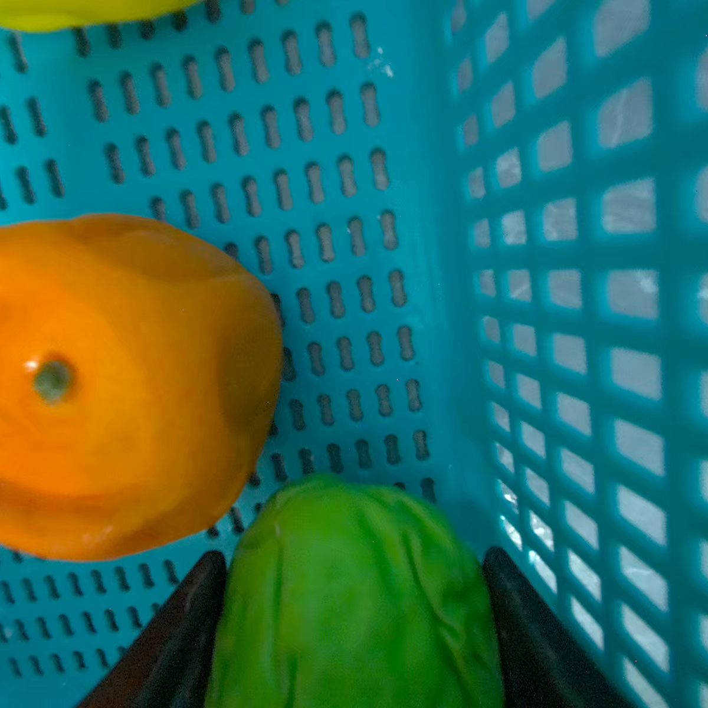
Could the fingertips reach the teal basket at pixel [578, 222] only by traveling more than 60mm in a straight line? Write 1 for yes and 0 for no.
1
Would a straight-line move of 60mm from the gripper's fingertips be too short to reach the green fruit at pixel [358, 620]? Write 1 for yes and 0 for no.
0
